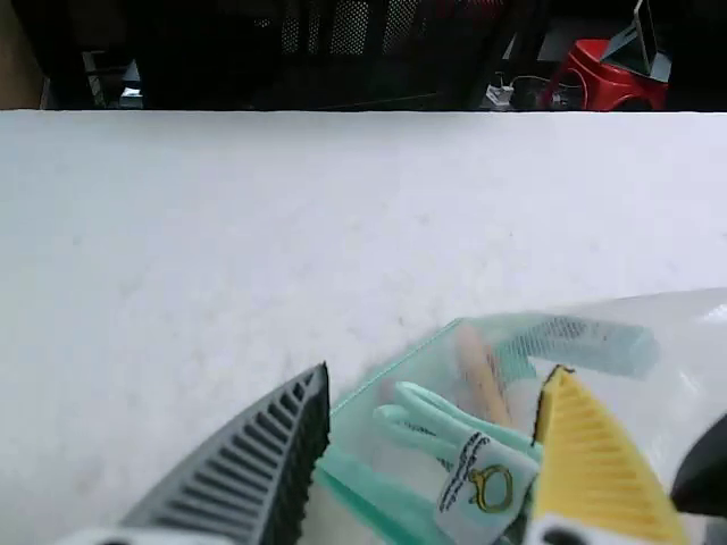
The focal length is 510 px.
Say the depth of the spot at (16, 345). (in inches)
Answer:
10.5 inches
How far does the spot at (287, 419) lie from the point of view of this shot in inches?
Answer:
4.0 inches
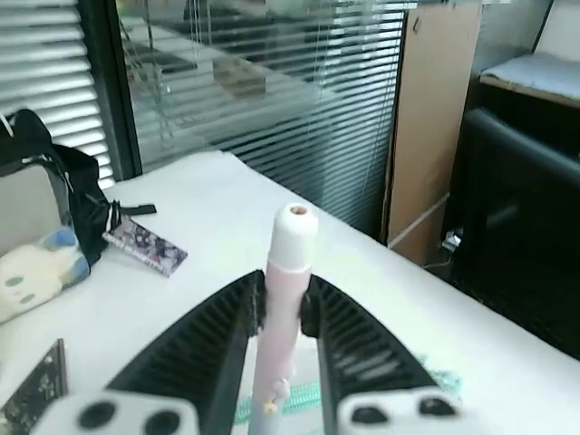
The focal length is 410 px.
Say the depth of the spot at (453, 124). (in inches)
Answer:
49.4 inches
How far does the spot at (467, 89) lie from the point of view of this shot in inches?
Answer:
48.9 inches
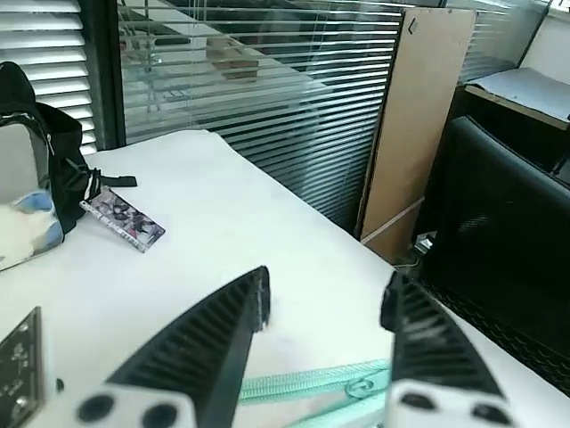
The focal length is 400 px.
Say the depth of the spot at (214, 267). (in inches)
Answer:
19.7 inches
How far does the spot at (45, 211) lie from the point of view of this shot in inches?
Answer:
17.3 inches
